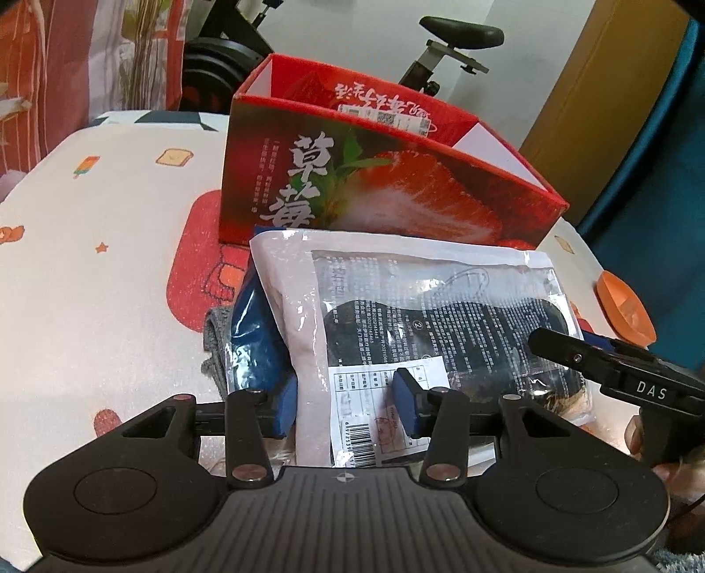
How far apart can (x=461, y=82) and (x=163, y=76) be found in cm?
102.3

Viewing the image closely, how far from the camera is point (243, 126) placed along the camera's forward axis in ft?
0.62

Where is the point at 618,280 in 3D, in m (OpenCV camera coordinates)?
(0.496, -0.029, 0.448)

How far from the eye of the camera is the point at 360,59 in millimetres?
945

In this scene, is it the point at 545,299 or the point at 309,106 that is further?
the point at 545,299

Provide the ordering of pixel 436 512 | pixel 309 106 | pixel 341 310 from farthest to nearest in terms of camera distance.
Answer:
pixel 309 106 → pixel 341 310 → pixel 436 512

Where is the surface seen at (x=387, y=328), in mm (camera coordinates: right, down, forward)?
(21, 16, 165)

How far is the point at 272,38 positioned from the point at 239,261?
3.479 feet

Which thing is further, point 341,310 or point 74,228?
point 74,228

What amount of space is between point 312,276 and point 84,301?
175 millimetres

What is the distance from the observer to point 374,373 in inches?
5.92

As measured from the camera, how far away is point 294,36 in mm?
861

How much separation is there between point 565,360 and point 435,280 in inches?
4.21

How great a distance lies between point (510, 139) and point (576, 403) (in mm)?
817

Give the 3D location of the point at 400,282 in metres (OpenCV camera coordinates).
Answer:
(0.030, -0.008, 0.182)

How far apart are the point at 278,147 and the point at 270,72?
200 millimetres

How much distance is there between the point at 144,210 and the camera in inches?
10.20

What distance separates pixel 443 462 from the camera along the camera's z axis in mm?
63

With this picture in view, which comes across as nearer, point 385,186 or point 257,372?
point 257,372

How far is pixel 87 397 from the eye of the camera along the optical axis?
14.7cm

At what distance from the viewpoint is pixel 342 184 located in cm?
23.1

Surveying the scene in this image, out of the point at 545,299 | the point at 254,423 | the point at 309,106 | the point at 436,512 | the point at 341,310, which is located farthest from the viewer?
the point at 545,299

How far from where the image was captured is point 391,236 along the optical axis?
195 mm
